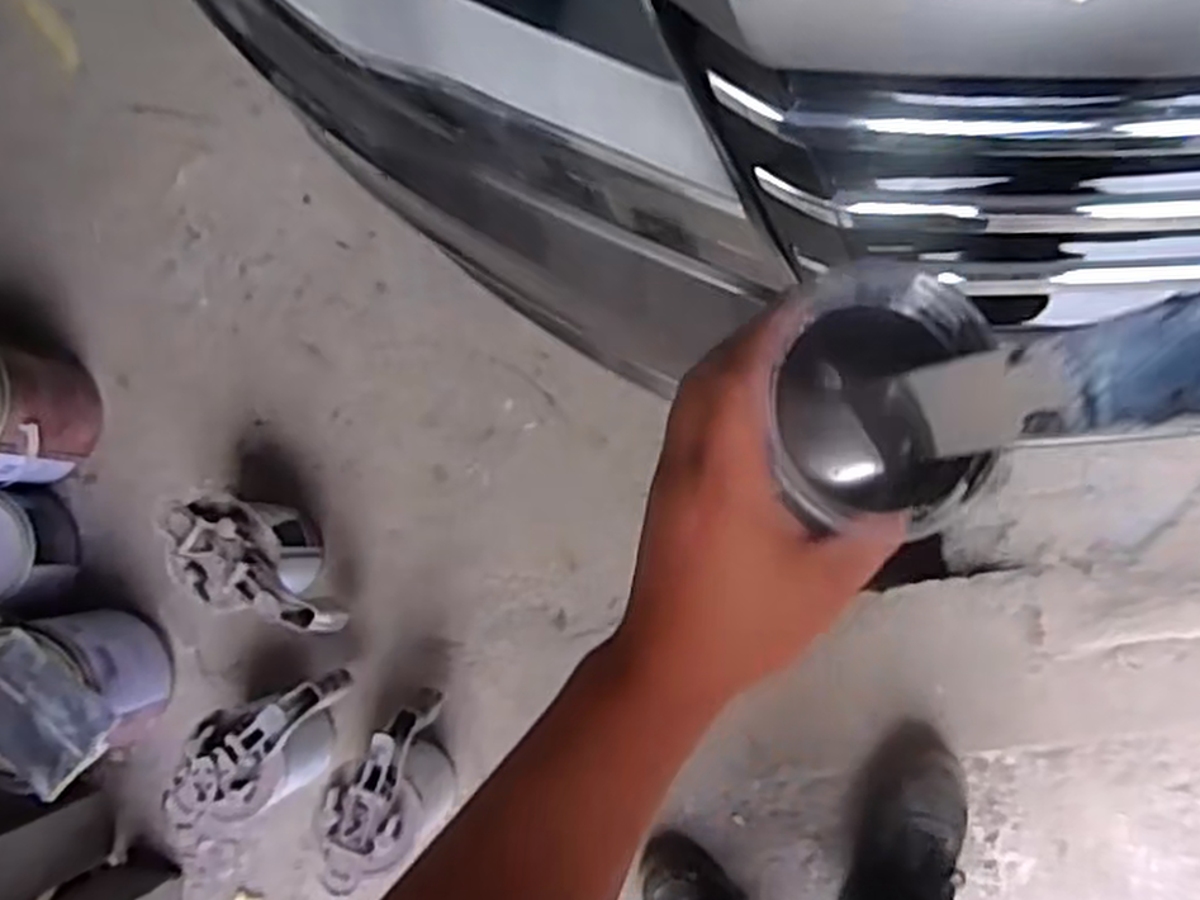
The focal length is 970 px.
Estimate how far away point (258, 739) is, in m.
0.994
